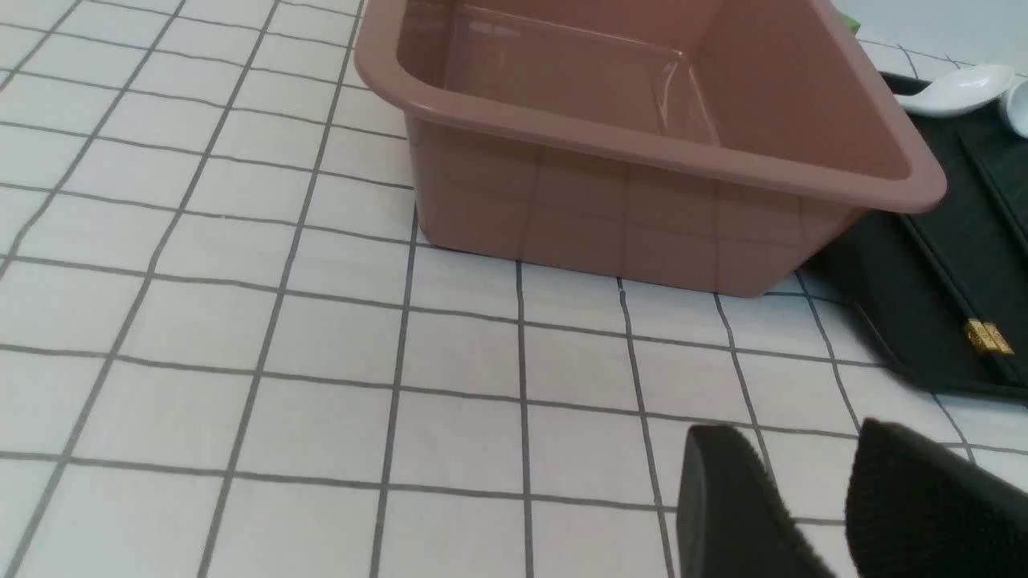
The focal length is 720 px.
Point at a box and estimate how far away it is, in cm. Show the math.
Location: (642, 217)
Endpoints: (409, 148), (928, 148)
Span in the image = 928 − 409 = 519 px
Actual span ≈ 20.8 cm
Distance = focal length × actual span ÷ span in the image = 720 × 20.8 ÷ 519 = 28.9 cm
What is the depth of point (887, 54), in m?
0.610
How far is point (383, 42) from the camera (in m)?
0.258
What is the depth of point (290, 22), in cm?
42.7
